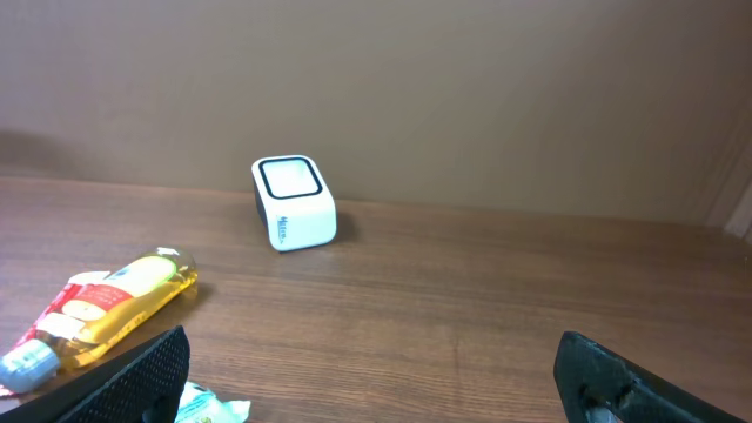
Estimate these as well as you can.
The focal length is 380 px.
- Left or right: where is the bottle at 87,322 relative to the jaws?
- left
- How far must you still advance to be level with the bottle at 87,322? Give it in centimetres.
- 16.3 centimeters
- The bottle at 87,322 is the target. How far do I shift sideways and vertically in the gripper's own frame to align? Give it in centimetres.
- 22.9 centimeters left / 13.6 centimeters down
